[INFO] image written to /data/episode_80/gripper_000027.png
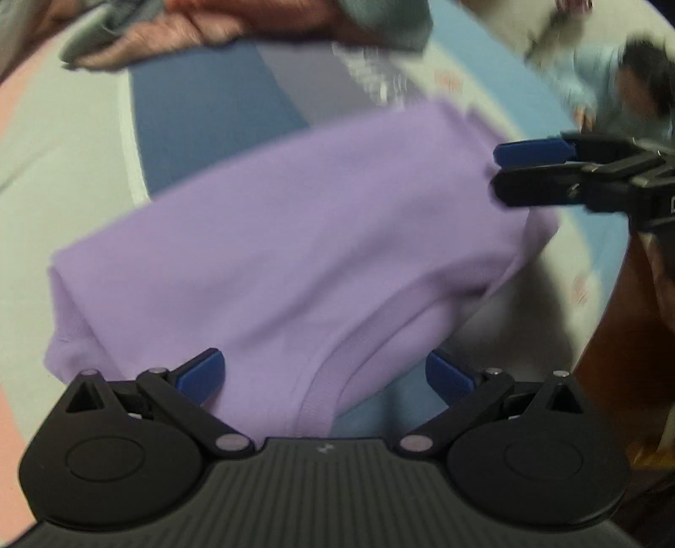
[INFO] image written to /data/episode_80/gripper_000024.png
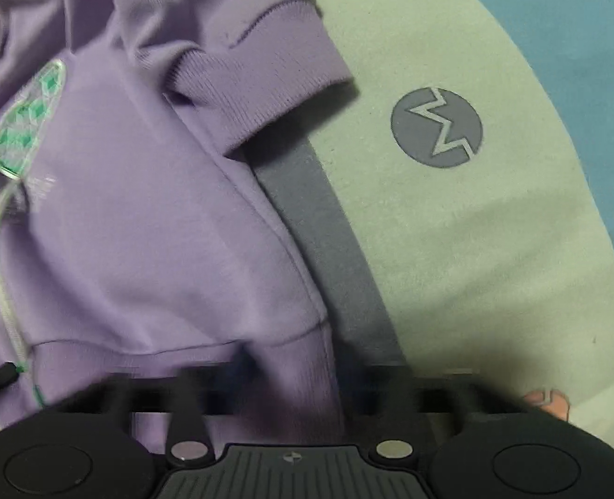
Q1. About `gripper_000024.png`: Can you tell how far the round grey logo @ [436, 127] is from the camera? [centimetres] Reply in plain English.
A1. The photo places the round grey logo @ [436, 127] at a depth of 14.6cm.

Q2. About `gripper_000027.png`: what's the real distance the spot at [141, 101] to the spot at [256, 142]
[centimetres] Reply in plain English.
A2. The Euclidean distance from the spot at [141, 101] to the spot at [256, 142] measures 17.1cm.

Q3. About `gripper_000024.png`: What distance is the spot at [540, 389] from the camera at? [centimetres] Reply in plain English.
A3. The depth at the spot at [540, 389] is 13.1cm.

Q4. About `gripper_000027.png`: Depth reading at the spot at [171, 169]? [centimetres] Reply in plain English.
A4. Judging by eye, the spot at [171, 169] is 26.4cm from the camera.

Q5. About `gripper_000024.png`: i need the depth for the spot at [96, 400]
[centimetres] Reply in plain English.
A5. The spot at [96, 400] lies at roughly 6.6cm from the camera.

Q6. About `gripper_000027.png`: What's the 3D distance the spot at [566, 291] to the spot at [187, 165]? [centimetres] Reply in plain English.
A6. Straight-line distance, the spot at [566, 291] to the spot at [187, 165]: 46.0cm.

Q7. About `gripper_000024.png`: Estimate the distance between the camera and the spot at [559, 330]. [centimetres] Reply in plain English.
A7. The distance from the camera to the spot at [559, 330] comes out to 12.8cm.

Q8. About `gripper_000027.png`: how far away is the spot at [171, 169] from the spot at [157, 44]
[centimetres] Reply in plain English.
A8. The distance separating the spot at [157, 44] and the spot at [171, 169] is roughly 21.8cm.

